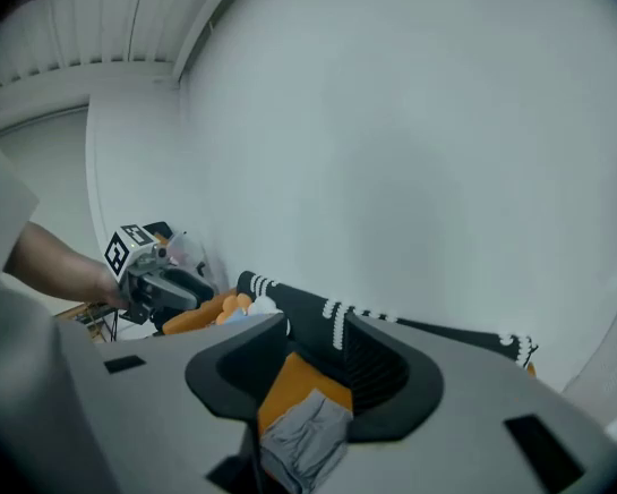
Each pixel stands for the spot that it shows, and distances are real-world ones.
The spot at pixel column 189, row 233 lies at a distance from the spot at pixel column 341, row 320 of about 168.4 cm.
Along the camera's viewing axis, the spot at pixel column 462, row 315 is 39.3 cm out.
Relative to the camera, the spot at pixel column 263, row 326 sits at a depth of 8.2 cm.
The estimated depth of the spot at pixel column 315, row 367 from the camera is 69.9 cm.
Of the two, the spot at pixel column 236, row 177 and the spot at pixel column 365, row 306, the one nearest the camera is the spot at pixel column 365, row 306.
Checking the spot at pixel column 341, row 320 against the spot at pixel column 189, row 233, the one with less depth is the spot at pixel column 341, row 320.
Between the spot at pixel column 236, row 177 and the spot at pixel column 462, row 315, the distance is 125.8 cm.
